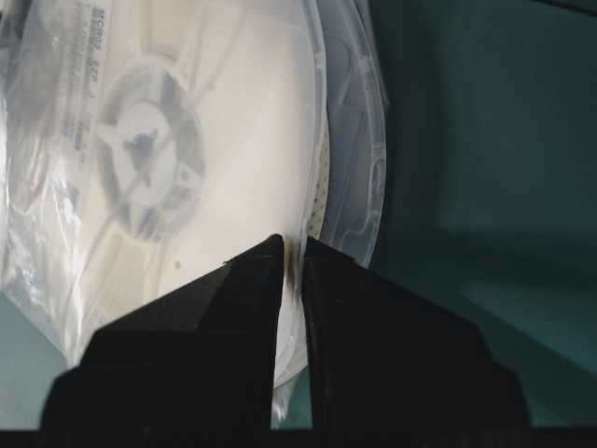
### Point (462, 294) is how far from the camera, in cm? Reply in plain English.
The depth of point (462, 294) is 15cm.

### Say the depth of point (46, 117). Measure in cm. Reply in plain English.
The camera is separated from point (46, 117) by 23cm.

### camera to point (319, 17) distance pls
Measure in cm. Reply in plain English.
Point (319, 17) has a depth from the camera of 17cm.

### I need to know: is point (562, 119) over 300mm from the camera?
no

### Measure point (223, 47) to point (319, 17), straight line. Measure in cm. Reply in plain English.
The estimated distance from point (319, 17) to point (223, 47) is 3cm.

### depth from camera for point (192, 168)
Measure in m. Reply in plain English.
The estimated depth of point (192, 168) from the camera is 0.19m.

